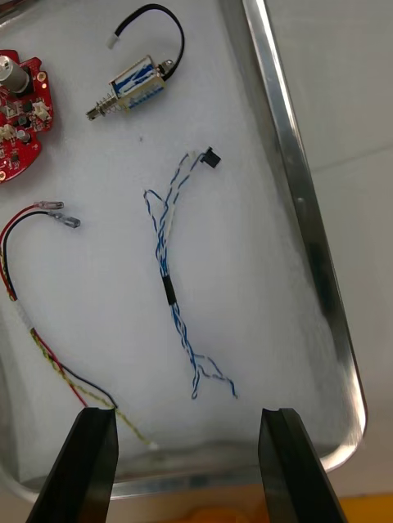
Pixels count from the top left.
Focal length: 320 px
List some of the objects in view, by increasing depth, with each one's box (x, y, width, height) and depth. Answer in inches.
- metal tray: [0, 0, 366, 501]; 8.1 in
- red circuit board: [0, 50, 53, 134]; 8.2 in
- blue white twisted wire: [144, 153, 93, 247]; 8.6 in

